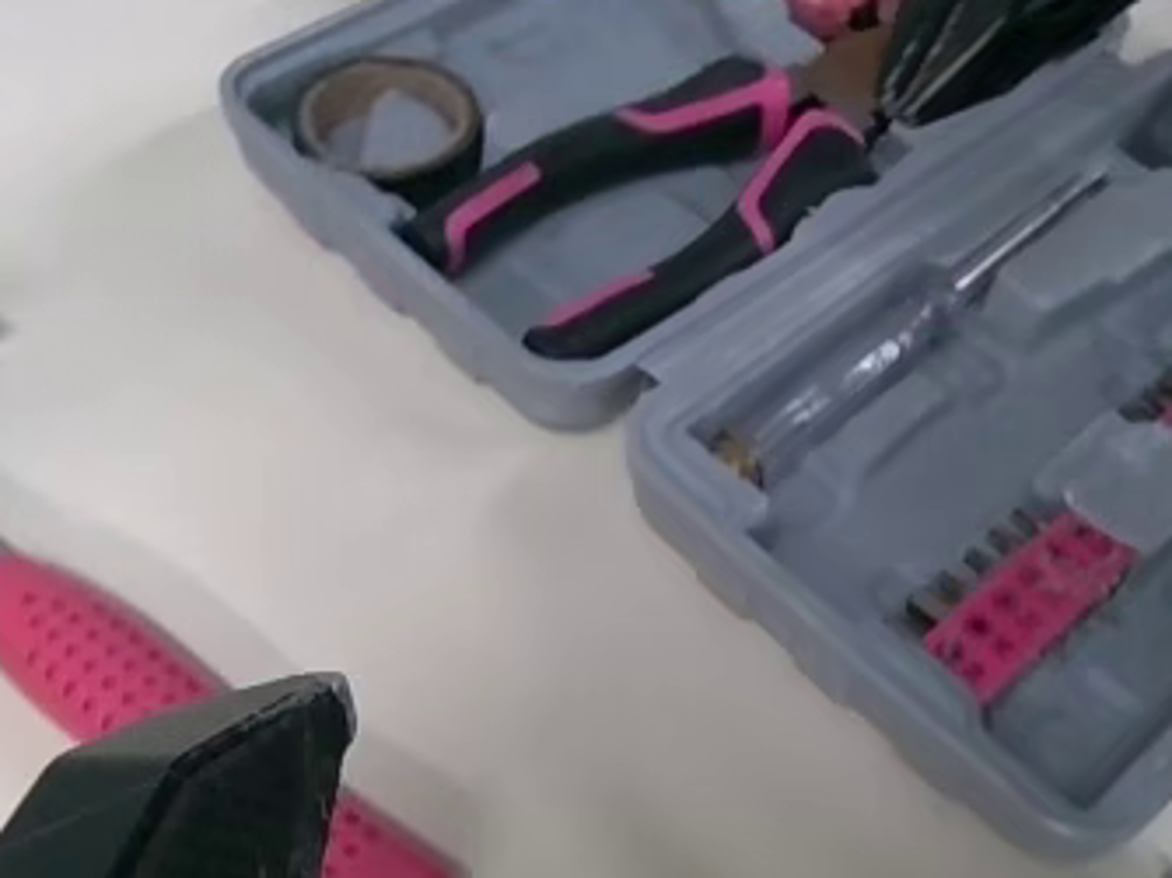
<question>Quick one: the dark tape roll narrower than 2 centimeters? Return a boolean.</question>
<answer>false</answer>
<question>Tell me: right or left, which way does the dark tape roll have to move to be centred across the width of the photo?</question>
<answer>right</answer>
